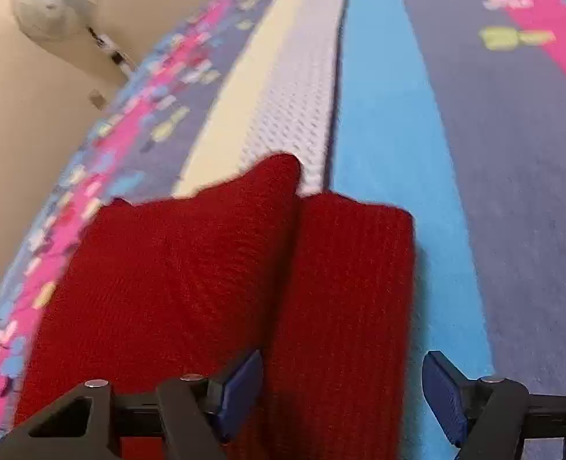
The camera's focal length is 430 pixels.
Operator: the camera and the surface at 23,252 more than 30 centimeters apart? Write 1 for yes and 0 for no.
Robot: 1
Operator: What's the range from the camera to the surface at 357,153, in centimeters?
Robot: I'd say 34.8 centimeters.
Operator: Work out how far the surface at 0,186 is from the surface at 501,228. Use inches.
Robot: About 68.8 inches.
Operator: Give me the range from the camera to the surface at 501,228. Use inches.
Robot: I'd estimate 9.0 inches.
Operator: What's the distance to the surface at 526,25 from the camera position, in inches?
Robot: 14.6 inches.
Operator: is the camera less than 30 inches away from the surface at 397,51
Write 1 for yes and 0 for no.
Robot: 1
